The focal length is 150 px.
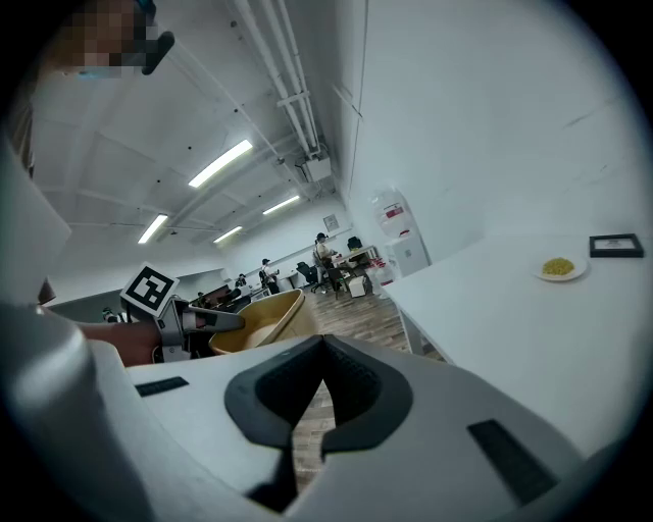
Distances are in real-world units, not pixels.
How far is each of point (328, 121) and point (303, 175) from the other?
166.3cm

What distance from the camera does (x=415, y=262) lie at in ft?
4.282

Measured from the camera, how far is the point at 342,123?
69.36 inches

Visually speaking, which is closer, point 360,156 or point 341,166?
point 360,156

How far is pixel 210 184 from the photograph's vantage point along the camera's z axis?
116.01 inches

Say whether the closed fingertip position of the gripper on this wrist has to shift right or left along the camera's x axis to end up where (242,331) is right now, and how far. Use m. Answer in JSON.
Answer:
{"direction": "left", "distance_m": 0.145}

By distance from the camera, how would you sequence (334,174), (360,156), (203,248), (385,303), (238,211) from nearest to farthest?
(360,156), (385,303), (334,174), (238,211), (203,248)

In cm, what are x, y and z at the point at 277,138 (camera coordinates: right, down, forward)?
(-101.3, -254.4, 268.8)

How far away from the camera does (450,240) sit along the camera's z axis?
889mm

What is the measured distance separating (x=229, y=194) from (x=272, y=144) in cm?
187.5

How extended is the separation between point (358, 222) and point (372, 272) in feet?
6.576

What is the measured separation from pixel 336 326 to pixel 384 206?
165.5 centimetres

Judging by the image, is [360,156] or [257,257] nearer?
[360,156]

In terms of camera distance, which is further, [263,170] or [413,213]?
[263,170]

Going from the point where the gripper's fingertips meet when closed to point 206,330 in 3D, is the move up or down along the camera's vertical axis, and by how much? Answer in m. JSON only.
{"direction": "down", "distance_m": 0.058}

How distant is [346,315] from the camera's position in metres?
2.276

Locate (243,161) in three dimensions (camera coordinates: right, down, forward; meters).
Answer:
(-1.792, -2.133, 2.825)

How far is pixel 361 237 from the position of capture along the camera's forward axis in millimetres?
4618

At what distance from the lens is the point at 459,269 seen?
450mm

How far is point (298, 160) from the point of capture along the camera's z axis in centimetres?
304.1

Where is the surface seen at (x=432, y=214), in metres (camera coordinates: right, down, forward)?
(0.791, -0.327, 0.988)

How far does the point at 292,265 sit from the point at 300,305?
5.339m

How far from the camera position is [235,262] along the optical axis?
213.06 inches

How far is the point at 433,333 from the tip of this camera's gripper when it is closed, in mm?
296

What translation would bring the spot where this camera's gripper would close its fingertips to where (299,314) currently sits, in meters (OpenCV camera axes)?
(-0.024, 0.014, 0.071)

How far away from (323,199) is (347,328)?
4385 mm

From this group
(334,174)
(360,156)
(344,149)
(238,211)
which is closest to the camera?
(360,156)
